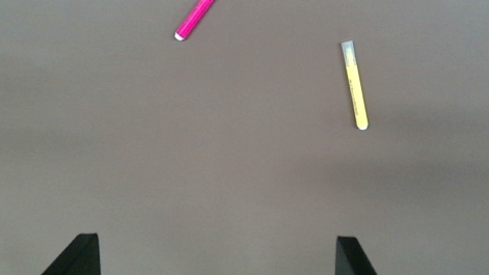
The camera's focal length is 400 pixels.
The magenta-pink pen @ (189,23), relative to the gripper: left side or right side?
left
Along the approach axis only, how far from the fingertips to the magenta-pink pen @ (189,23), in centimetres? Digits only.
41.4
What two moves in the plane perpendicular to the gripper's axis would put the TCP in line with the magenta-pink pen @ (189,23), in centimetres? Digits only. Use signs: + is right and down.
-6.8, -12.0
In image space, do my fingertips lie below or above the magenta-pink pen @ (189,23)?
below
